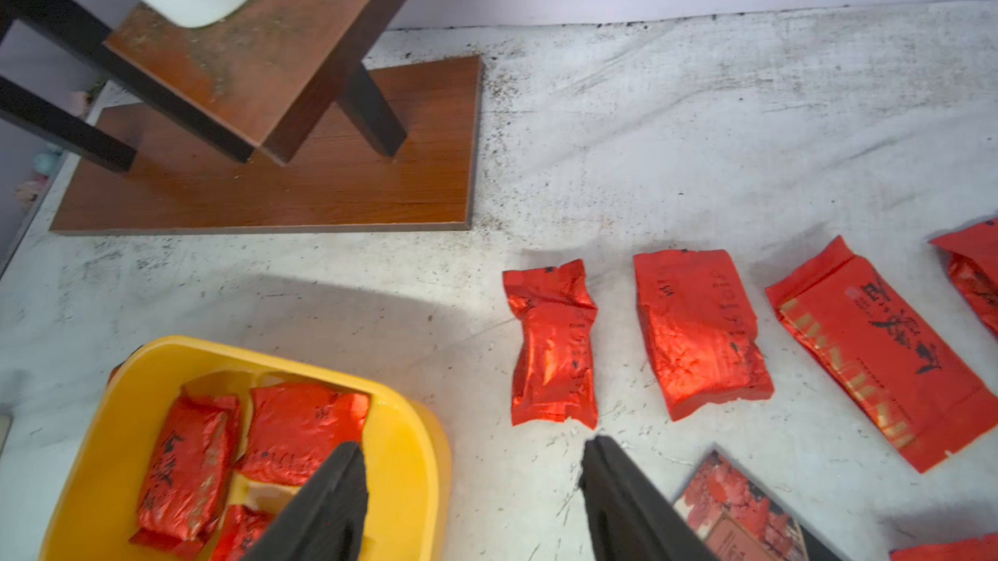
| gripper translation to the plain yellow storage box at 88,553 | left 25 cm / down 19 cm / forward 7 cm |
| the red foil pouch at 915,388 L/R of the jaws | right |
| the red foil pouch at 915,388 distance to camera | 20 cm |
